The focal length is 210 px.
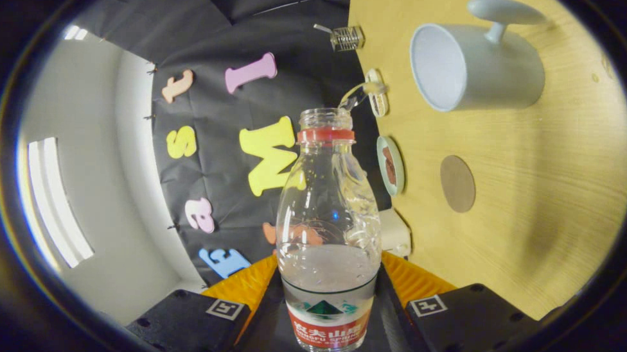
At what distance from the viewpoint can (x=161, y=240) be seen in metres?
1.411

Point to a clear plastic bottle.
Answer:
(327, 231)

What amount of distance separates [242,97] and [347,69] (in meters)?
0.523

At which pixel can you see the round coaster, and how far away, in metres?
[457, 183], 0.265 metres

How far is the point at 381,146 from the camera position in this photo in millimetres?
633

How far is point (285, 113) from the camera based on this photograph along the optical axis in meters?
0.897

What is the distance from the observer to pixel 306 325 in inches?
3.83

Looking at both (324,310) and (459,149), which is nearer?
(324,310)

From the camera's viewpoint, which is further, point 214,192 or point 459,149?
point 214,192

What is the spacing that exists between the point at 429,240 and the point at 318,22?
1.125 m

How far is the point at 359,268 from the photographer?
0.310ft

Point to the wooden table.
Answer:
[552, 205]

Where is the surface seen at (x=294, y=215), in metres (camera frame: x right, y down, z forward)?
(-0.009, 0.022, 0.099)

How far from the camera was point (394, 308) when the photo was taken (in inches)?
2.71

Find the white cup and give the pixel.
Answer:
[475,67]

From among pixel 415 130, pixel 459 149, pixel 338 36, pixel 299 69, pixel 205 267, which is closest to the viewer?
pixel 459 149

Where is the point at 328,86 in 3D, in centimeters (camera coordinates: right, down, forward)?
(6.1, -44.3, 83.0)

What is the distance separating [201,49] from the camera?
2.975 feet

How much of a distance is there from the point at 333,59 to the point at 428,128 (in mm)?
693

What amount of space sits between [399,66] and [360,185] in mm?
421

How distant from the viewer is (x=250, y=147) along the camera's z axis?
0.973 meters
